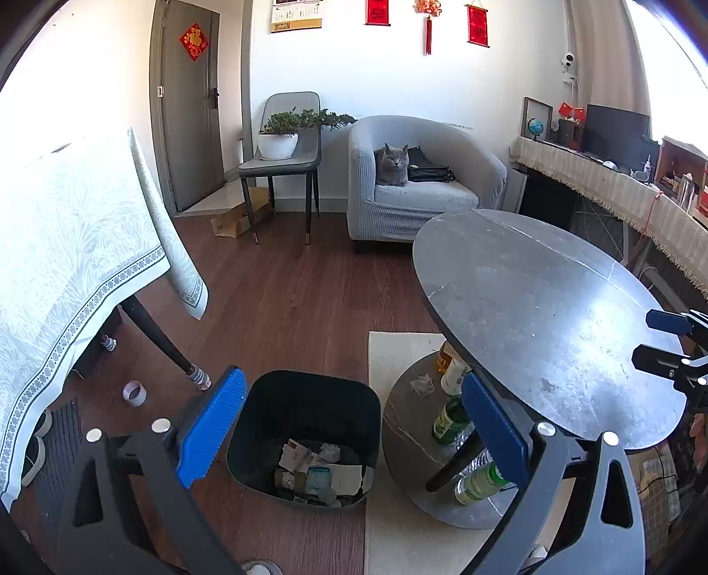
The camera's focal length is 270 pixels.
<question>Find a small crumpled scrap and give the pixel.</question>
<answer>(421, 384)</answer>
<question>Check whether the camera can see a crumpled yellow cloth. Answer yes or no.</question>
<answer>no</answer>
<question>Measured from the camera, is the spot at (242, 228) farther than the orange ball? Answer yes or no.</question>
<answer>I can't answer that: there isn't an orange ball in the photo.</answer>
<question>Can you tell if the spot at (444, 427) is closer to the camera than the spot at (460, 193)? Answer yes or no.</question>
<answer>yes</answer>
<question>Checking: how far is the potted plant from my camera right now? Measure in millimeters. A rough figure will do. Tell me briefly.</question>
<answer>Around 1128 millimetres.</answer>
<question>I want to know how far the spot at (460, 426) is from the camera. Measure in millimeters. A rough figure will do. Answer in a sentence.</question>
<answer>It's 422 millimetres away.</answer>
